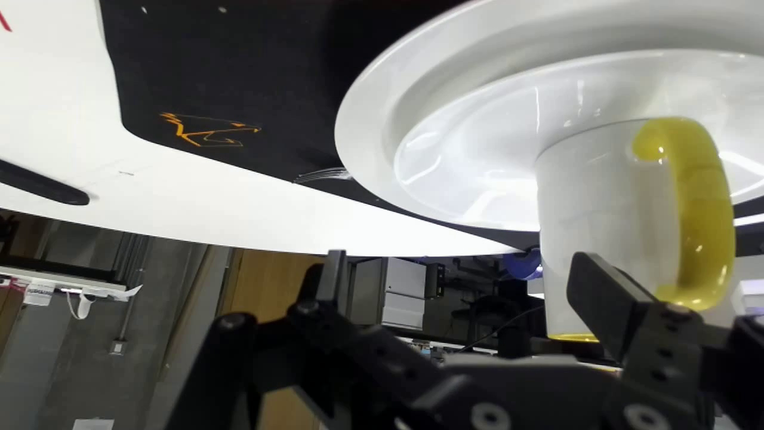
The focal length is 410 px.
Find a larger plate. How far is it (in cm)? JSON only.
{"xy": [497, 37], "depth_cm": 14.1}
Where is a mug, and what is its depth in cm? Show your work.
Location: (635, 206)
Opposite edges: (540, 237), (732, 220)
Size in the image = sqrt((732 - 540)**2 + (237 - 220)**2) = 193 px
Real size ~ 8.5 cm
Distance from the camera = focal length * real size / size in the image = 410 * 8.5 / 193 = 18.1 cm
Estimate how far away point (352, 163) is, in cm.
23.9
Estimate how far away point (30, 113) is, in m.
0.286
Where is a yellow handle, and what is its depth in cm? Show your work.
Location: (672, 138)
Opposite edges: (672, 118), (702, 309)
Size in the image = sqrt((702 - 672)**2 + (309 - 118)**2) = 193 px
Real size ~ 7.9 cm
Distance from the camera = focal length * real size / size in the image = 410 * 7.9 / 193 = 16.8 cm
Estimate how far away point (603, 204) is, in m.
0.188
